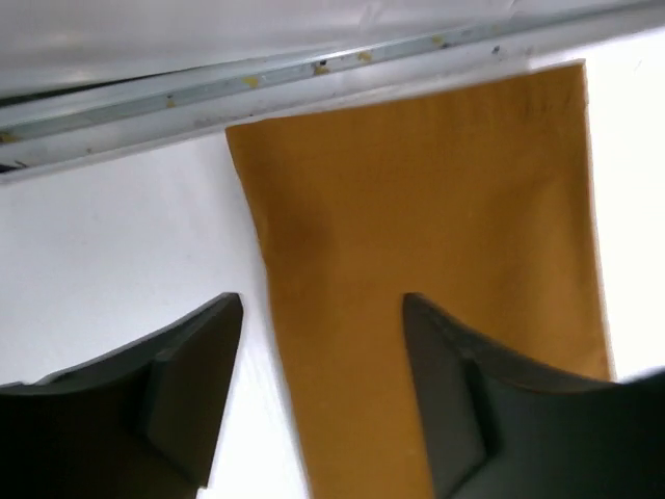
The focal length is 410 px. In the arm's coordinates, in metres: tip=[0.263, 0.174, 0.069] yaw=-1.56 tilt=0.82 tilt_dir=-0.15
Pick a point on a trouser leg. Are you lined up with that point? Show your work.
Trouser leg: pixel (416, 208)
Spot straight below the gripper: (305, 278)
Error right in the picture ≈ 0.059 m
Error up in the picture ≈ 0.035 m
Picture right, in the arm's axes = (cos(yaw), sin(yaw)) = (cos(-1.56), sin(-1.56)) = (0.011, -1.000)
Picture up, in the arm's axes = (-sin(yaw), cos(yaw)) = (1.000, 0.011)
Move = error right * picture right + error up * picture up = 0.059 * (0.011, -1.000) + 0.035 * (1.000, 0.011) = (0.036, -0.059) m
Target = tip + move = (0.263, 0.174) + (0.036, -0.059) = (0.299, 0.115) m
Distance to move = sqrt(0.036^2 + (-0.059)^2) = 0.069 m
Lined up (within 0.02 m)? 0.069 >= 0.02, so no
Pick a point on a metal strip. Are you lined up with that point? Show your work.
Metal strip: pixel (312, 73)
Spot straight below the gripper: (305, 278)
Error right in the picture ≈ 0.011 m
Error up in the picture ≈ 0.119 m
Picture right, in the arm's axes = (cos(yaw), sin(yaw)) = (cos(-1.56), sin(-1.56)) = (0.011, -1.000)
Picture up, in the arm's axes = (-sin(yaw), cos(yaw)) = (1.000, 0.011)
Move = error right * picture right + error up * picture up = 0.011 * (0.011, -1.000) + 0.119 * (1.000, 0.011) = (0.119, -0.010) m
Target = tip + move = (0.263, 0.174) + (0.119, -0.010) = (0.382, 0.164) m
Distance to move = sqrt(0.119^2 + (-0.010)^2) = 0.119 m
Lined up (within 0.02 m)? 0.119 >= 0.02, so no
